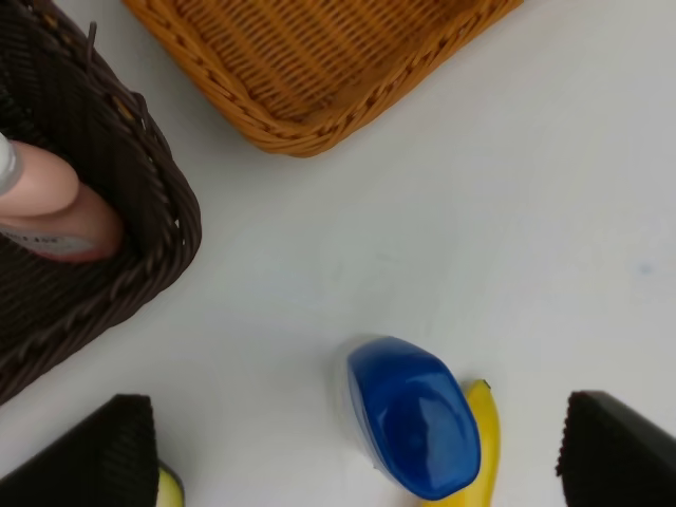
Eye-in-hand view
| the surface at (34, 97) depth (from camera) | 0.35 metres |
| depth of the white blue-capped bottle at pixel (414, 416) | 0.21 metres |
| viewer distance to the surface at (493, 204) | 0.39 metres |
